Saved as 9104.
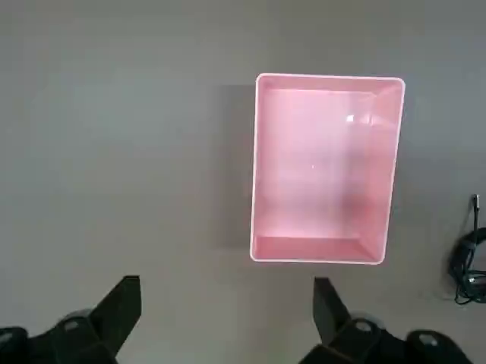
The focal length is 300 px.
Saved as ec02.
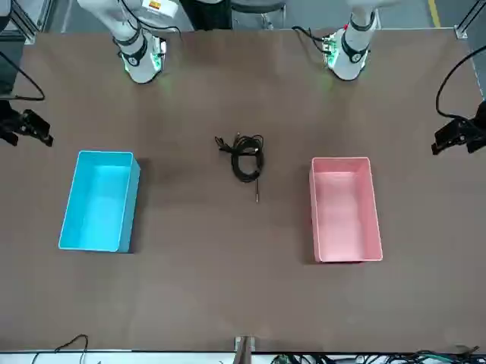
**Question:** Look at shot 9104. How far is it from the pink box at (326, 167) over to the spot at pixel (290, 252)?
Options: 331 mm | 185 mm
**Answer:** 185 mm

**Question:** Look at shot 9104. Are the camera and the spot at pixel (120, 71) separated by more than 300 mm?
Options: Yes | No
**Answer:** Yes

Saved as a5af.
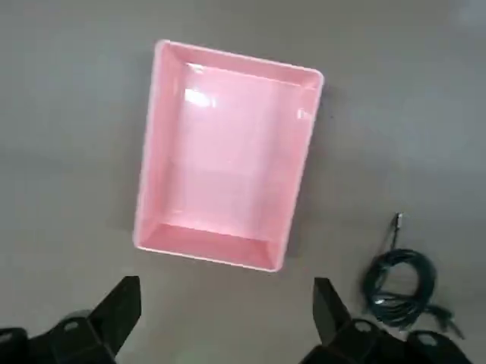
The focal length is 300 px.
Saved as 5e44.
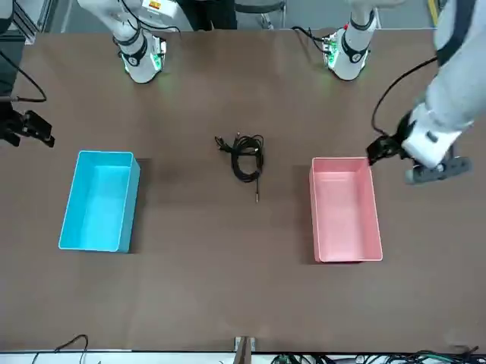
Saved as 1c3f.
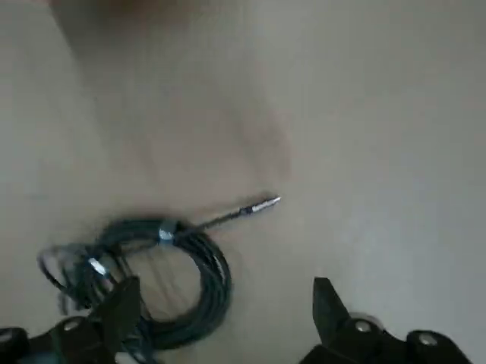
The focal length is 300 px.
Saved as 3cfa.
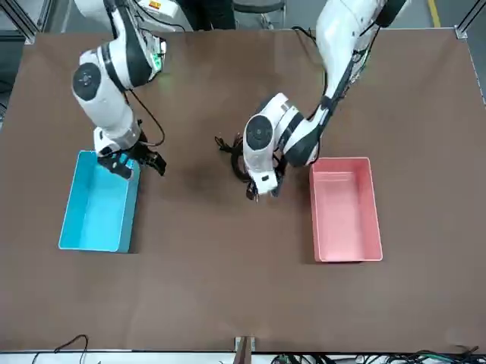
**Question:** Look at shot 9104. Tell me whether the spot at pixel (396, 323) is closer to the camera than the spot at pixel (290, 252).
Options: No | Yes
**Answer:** No

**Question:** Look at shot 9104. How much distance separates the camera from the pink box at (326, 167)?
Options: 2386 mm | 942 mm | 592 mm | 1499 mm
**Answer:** 592 mm

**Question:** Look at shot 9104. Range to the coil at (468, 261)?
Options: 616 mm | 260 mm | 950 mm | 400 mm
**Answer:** 616 mm

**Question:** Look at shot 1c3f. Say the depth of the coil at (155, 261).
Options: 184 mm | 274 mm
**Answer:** 274 mm

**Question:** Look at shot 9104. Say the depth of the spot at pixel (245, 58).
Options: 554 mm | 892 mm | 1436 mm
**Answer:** 554 mm

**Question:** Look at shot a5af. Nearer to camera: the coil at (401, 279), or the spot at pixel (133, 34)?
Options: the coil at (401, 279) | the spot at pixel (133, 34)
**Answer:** the spot at pixel (133, 34)

